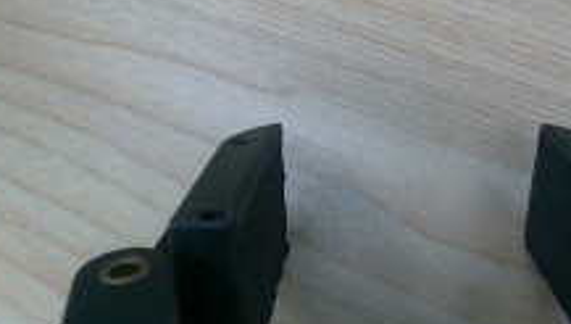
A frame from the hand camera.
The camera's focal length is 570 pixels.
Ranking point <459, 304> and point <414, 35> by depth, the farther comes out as point <414, 35>.
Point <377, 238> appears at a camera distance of 11.0 cm.
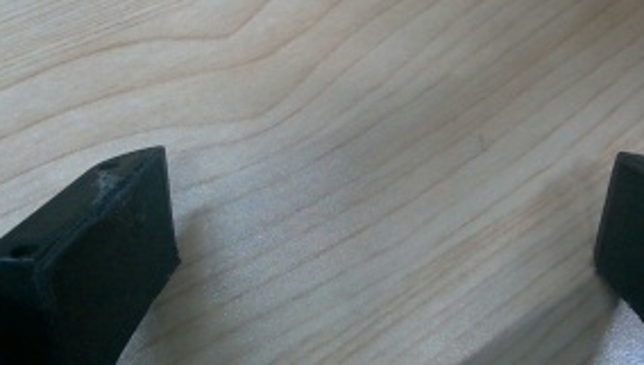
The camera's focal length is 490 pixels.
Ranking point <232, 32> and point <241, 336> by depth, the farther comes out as point <232, 32>.
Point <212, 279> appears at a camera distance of 9.8 cm.
